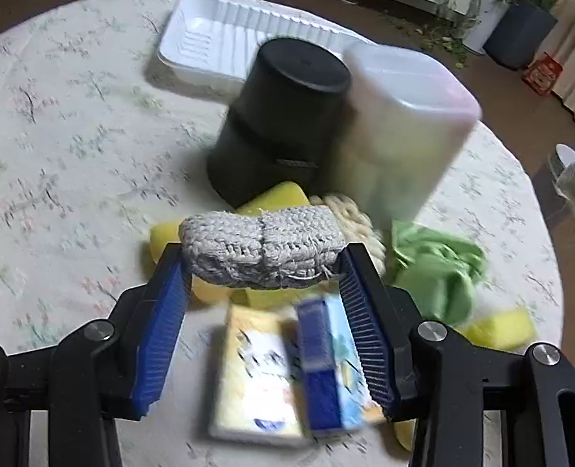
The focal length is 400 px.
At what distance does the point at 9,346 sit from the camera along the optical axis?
17.6 centimetres

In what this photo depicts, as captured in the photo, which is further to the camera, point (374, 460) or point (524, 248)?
point (524, 248)

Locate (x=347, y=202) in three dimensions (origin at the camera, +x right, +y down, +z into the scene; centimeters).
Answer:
(4.3, -2.1, 28.2)

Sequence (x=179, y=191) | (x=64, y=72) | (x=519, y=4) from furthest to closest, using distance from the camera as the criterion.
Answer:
(x=519, y=4)
(x=64, y=72)
(x=179, y=191)

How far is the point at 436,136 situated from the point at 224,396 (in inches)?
8.40

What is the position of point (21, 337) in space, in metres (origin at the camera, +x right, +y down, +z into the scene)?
(-0.145, 0.067, 0.183)

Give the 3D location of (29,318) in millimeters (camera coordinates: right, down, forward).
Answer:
(-144, 56, 191)

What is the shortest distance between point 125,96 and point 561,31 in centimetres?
326.7

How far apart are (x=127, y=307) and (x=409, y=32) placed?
7.821 feet

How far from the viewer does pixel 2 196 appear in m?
0.223

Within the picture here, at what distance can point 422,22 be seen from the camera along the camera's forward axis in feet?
7.067

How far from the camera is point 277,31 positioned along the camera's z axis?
1.580 ft

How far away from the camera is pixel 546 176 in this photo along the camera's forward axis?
3.545ft

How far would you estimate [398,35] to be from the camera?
1.920 m

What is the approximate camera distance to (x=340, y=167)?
29.3 centimetres

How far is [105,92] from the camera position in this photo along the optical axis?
0.314 meters

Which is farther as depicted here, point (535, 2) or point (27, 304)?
point (535, 2)

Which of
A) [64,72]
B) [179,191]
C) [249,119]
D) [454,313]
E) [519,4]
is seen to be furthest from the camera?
[519,4]

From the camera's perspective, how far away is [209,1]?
0.442m

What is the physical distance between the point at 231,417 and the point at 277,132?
173mm

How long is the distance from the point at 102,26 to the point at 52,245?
0.292 metres

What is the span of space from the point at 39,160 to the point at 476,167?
18.32 inches

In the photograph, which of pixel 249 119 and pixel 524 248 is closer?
pixel 249 119
